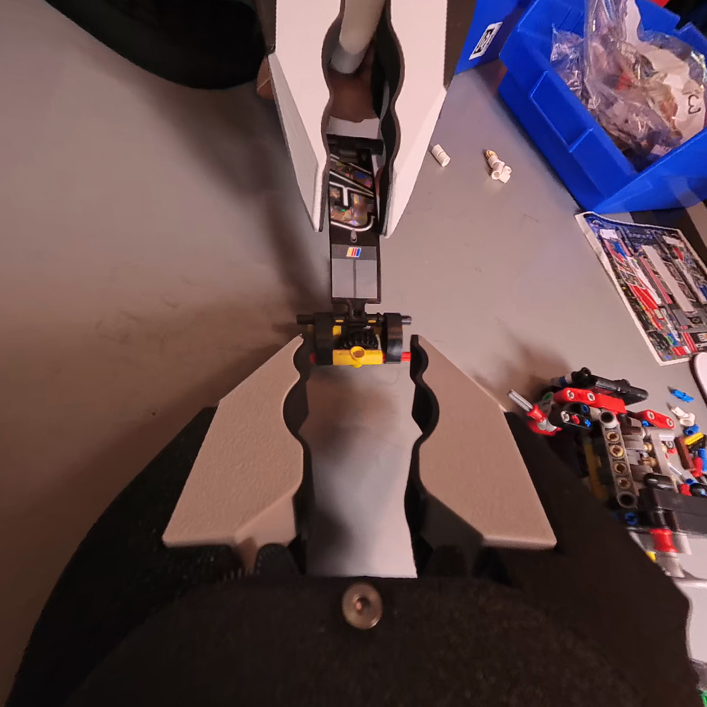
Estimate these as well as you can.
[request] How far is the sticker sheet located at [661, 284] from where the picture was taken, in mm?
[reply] 334 mm.
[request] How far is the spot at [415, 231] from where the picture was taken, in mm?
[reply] 242 mm.
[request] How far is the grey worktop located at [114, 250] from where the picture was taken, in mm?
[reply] 163 mm.
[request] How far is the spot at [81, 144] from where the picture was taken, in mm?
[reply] 182 mm.
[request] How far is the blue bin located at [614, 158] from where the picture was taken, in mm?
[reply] 297 mm.
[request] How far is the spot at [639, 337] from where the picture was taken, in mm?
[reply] 280 mm.
